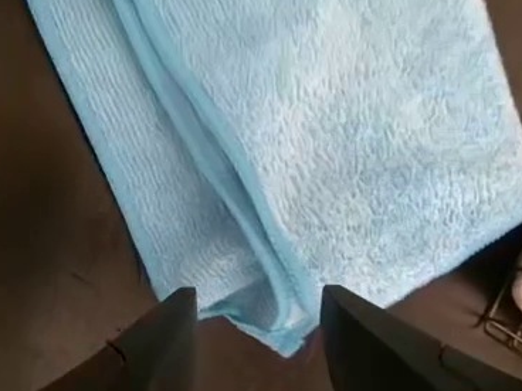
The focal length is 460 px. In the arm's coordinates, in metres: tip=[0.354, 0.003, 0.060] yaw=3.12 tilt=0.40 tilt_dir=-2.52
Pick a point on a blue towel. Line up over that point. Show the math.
Blue towel: at (288, 91)
Where the gripper would land: (201, 267)
Error right in the image ≈ 0.032 m
Error up in the image ≈ 0.059 m
Image right, in the arm's axes = (cos(yaw), sin(yaw)) = (cos(3.12), sin(3.12)) = (-1.000, 0.022)
Image up, in the arm's axes = (-sin(yaw), cos(yaw)) = (-0.022, -1.000)
Move = error right × image right + error up × image up = 0.032 × (-1.000, 0.022) + 0.059 × (-0.022, -1.000) = (-0.033, -0.058) m
Target = tip + move = (0.354, 0.003) + (-0.033, -0.058) = (0.321, -0.055) m
Distance to move = √((-0.033)² + (-0.058)²) = 0.067 m
Lined up to begin with (within 0.02 m)? 0.067 ≥ 0.02, so no
